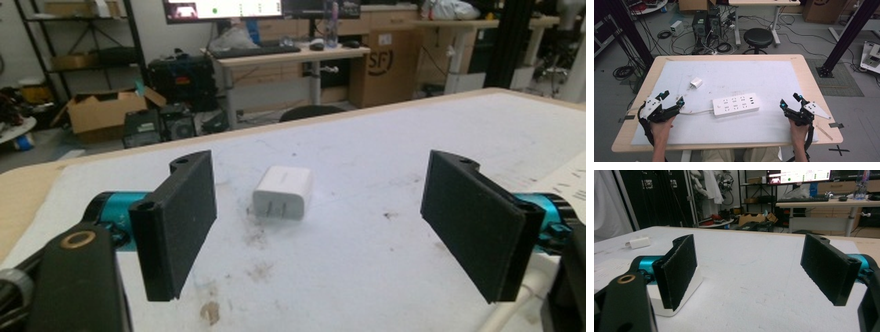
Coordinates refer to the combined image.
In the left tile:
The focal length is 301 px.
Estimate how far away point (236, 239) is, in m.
0.248
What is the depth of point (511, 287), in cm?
7.1
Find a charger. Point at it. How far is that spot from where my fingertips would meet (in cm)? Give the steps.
Where the fingertips would meet: pixel (318, 186), depth ≈ 11.4 cm
Charger: pixel (282, 191), depth ≈ 25.9 cm
Forward = object depth − fingertip depth = 25.9 − 11.4 = 14.5 cm
Right of the fingertips ≈ -1.9 cm
Down from the fingertips ≈ 1.5 cm
Straight-line distance = √(forward² + right² + down²) = √(14.5² + (-1.9)² + 1.5²) = 14.7 cm
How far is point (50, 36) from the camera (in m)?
2.488
